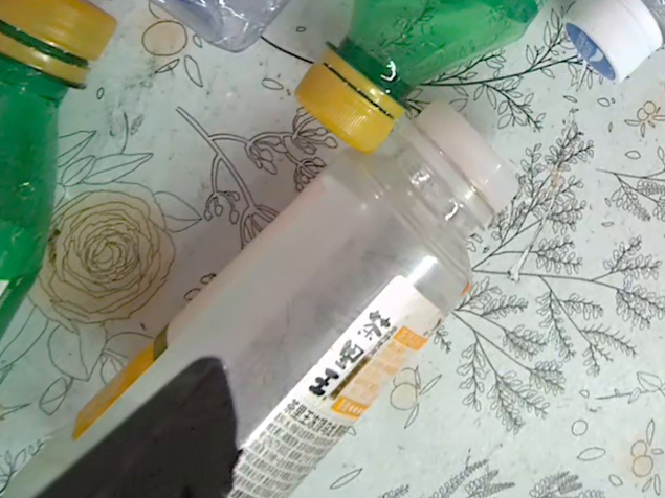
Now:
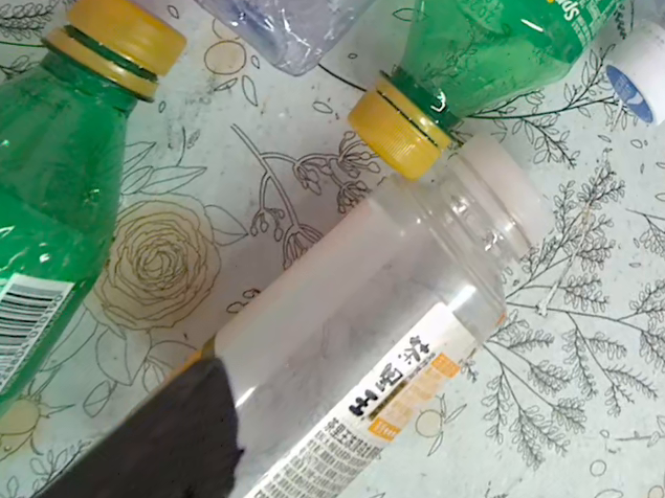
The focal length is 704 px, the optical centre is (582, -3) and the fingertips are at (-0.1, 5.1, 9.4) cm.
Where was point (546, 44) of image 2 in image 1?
[499, 4]
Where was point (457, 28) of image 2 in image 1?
out of view
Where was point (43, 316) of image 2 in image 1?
out of view
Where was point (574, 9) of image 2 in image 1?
out of view
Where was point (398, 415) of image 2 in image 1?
[362, 391]
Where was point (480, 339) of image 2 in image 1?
[447, 309]
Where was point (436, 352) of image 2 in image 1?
[397, 325]
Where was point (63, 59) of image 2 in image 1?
out of view
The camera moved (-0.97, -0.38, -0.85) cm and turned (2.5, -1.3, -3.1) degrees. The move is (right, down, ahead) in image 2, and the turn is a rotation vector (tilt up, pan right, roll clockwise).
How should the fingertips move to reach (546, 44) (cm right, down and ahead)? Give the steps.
In image 1: (499, 4)
Lens distortion: small
With the camera's turn undone = (499, 4) rotated by (-2.5, 1.3, 3.1) degrees = (514, 31)
Shift in x = 514 − 546 = -32 px
Pixels from centre = 514 − 582 = -68 px
Depth = (focal length × move right − pixels from centre × move ahead) / shift = (704 × (-0.97) − (-68) × (-0.85)) / (-32) = (-682.88 − 57.8) / (-32) = -740.68 / (-32) = 23.1 cm
Right of the camera = (x − centre x) × depth / focal length = (546 − 582) × 23.1 / 704 = -1.2 cm
Down from the camera = (y − centre y) × depth / focal length = (44 − (-3)) × 23.1 / 704 = 1.5 cm
From the fingertips = (right, down, depth) − fingertips = (-1.2, 1.5, 23.1) − (-0.1, 5.1, 9.4) = (-1.1, -3.6, 13.7) cm
Between the fingers? no
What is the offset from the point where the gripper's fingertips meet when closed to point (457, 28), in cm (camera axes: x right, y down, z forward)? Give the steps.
In image 1: out of view, so can't triangulate
Depth by eye ≈ 22.1 cm
Right of the camera = (x − centre x) × depth / focal length = (457 − 582) × 22.1 / 704 = -3.9 cm
Down from the camera = (y − centre y) × depth / focal length = (28 − (-3)) × 22.1 / 704 = 1.0 cm
From the fingertips = (right, down, depth) − fingertips = (-3.9, 1.0, 22.1) − (-0.1, 5.1, 9.4) = (-3.8, -4.1, 12.7) cm
Between the fingers? no
